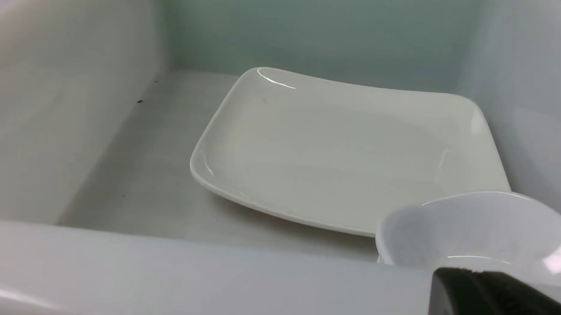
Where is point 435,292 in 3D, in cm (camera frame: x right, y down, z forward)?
(3.2, 2.8, 11.4)

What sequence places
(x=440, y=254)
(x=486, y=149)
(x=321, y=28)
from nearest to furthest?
1. (x=440, y=254)
2. (x=486, y=149)
3. (x=321, y=28)

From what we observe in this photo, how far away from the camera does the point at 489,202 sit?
0.324 meters

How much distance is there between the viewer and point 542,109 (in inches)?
16.96

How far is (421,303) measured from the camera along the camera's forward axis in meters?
0.130

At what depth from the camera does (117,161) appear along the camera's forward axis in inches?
17.05

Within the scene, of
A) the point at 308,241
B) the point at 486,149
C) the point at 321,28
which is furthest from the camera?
the point at 321,28

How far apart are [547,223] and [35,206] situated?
1.011ft

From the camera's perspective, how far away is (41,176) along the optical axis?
34.8cm

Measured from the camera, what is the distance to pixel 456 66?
23.34 inches

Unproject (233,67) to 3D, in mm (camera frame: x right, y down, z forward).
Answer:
(-53, -101, 613)

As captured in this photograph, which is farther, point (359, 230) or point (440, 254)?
point (359, 230)

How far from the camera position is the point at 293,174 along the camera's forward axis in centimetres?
43.5

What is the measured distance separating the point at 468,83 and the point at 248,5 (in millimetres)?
248

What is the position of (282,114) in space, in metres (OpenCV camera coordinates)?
(0.002, -0.042, 0.528)

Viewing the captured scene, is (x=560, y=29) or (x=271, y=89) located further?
(x=271, y=89)

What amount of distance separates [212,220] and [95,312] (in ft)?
0.824

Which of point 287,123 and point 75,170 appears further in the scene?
point 287,123

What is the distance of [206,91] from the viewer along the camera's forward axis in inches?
22.21

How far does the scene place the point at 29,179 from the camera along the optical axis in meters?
0.333

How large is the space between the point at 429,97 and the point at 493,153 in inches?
4.14

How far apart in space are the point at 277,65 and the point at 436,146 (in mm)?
203

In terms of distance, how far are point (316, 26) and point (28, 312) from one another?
1.628 ft
